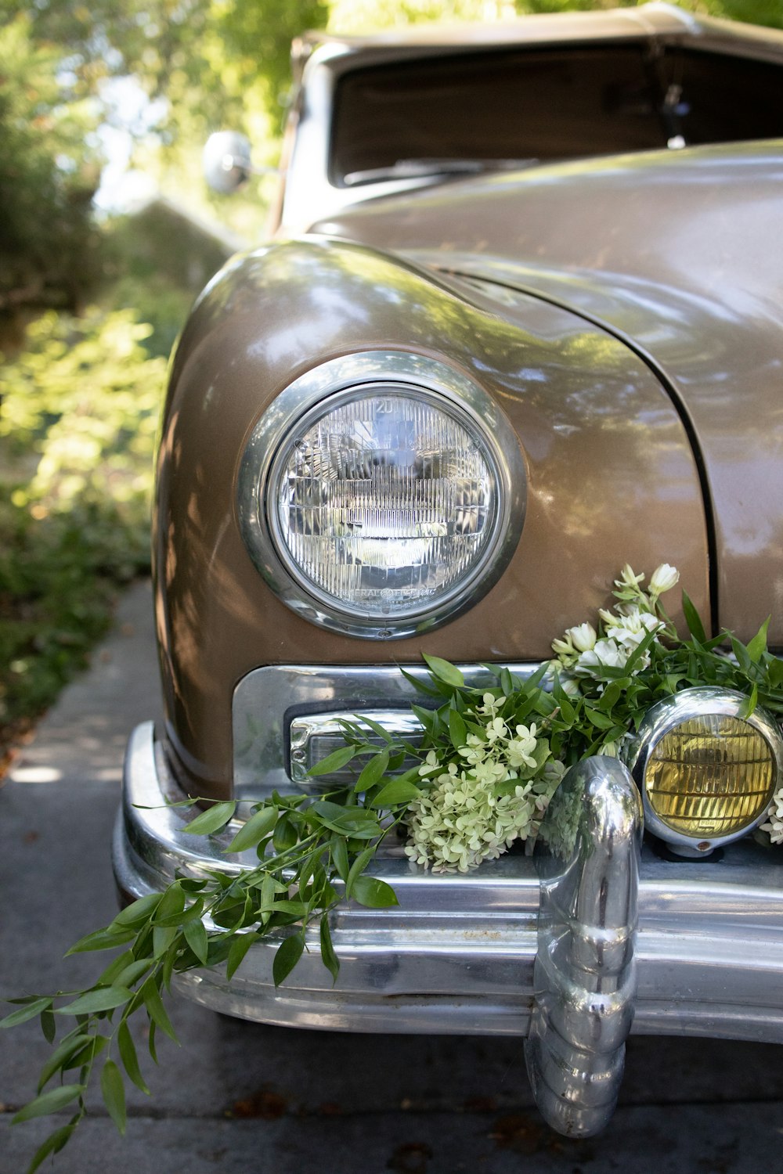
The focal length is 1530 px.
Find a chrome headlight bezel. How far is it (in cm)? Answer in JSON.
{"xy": [352, 387], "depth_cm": 102.0}
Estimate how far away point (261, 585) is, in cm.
105.2
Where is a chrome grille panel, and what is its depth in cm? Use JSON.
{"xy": [314, 711], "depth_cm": 106.1}
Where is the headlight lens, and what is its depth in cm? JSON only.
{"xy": [383, 493], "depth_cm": 101.9}
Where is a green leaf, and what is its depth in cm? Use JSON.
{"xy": [328, 948], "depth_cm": 97.2}
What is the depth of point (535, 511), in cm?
105.3
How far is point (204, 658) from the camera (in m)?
1.076
